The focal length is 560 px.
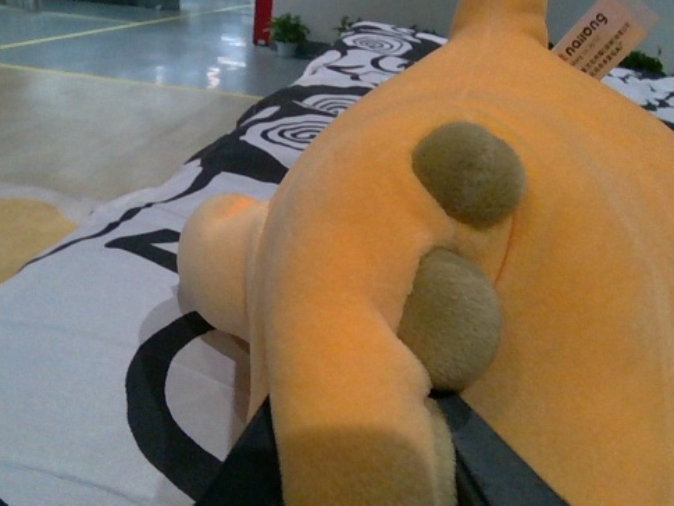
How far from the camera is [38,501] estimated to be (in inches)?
5.12

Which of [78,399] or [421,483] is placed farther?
[78,399]

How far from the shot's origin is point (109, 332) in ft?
0.610

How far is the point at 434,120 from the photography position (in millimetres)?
95

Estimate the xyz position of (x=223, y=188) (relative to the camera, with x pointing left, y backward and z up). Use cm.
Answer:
(6.8, -32.7, 3.9)

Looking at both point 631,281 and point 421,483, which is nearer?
point 421,483

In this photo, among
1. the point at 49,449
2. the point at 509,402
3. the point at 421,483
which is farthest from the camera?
the point at 49,449

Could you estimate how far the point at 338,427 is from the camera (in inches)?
2.67

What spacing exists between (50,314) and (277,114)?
14.50 inches

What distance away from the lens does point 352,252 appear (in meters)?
0.079

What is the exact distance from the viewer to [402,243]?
3.19 inches

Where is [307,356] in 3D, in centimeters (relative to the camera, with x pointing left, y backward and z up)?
(0.4, -7.2, -1.4)

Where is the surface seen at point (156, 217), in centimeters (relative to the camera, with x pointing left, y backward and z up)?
(9.2, -27.6, 1.8)

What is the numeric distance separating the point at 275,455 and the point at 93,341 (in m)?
0.134

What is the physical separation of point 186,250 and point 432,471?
109 millimetres

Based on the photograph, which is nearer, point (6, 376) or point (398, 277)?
point (398, 277)

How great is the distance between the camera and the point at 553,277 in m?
0.097

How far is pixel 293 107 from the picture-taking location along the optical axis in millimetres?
551

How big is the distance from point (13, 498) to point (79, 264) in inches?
4.42

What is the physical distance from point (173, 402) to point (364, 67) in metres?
0.734

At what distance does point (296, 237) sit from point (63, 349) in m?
0.131

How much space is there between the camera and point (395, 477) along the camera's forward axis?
2.60 inches

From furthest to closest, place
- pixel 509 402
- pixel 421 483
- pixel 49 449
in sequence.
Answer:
pixel 49 449 > pixel 509 402 > pixel 421 483
